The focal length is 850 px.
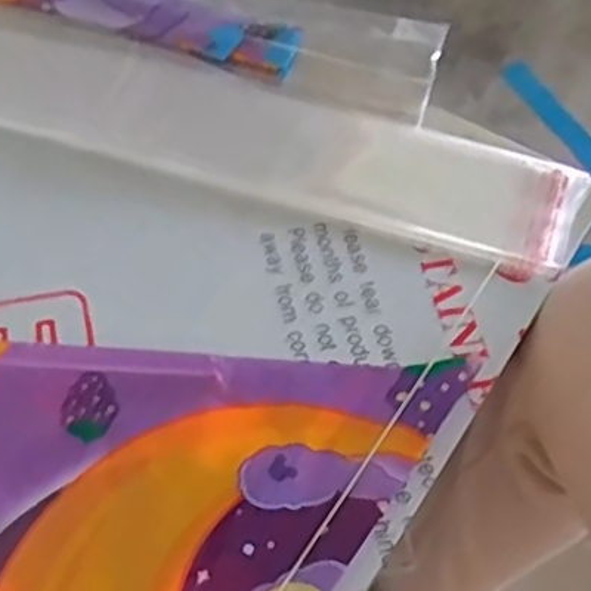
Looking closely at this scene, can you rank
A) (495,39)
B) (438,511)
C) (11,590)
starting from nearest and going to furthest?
(11,590) → (438,511) → (495,39)

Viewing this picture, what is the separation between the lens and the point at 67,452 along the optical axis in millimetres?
501

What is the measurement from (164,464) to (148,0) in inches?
15.03

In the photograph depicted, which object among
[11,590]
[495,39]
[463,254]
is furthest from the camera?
[495,39]

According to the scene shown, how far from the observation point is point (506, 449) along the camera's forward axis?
59.1 cm

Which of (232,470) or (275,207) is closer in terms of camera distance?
(232,470)

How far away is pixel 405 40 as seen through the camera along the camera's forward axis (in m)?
0.684

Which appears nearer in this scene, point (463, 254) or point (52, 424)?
point (52, 424)

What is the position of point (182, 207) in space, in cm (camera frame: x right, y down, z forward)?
(-8.0, -6.1, 60.6)

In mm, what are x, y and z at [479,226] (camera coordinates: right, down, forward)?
(123, -45, 604)

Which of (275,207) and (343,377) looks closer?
(343,377)

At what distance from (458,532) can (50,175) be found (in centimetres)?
41.4

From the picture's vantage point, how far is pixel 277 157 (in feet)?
2.073

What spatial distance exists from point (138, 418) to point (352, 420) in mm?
131

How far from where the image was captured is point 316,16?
0.695 meters

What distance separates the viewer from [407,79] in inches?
26.32

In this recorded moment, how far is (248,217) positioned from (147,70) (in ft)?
0.491

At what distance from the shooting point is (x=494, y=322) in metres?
0.570

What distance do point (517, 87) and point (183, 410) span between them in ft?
3.036

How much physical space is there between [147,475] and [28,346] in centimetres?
11.9

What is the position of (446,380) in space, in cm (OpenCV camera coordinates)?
(9.1, 5.2, 52.6)

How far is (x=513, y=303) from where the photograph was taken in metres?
0.577

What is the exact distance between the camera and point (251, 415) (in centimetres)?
51.8
